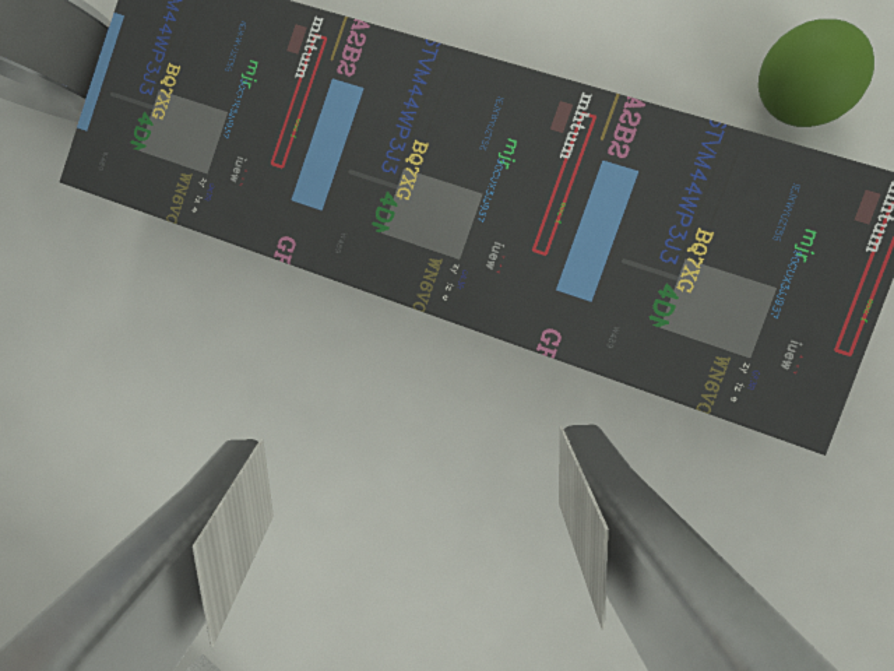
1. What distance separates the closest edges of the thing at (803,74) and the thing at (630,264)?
~2 centimetres.
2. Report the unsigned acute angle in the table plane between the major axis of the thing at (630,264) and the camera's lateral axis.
~20°.
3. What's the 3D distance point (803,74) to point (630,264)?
~8 centimetres.
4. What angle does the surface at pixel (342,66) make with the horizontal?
~0°.
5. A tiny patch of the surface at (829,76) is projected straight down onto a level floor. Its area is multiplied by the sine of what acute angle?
~65°.
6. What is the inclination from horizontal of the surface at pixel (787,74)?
~51°.
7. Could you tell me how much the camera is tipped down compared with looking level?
~81°.
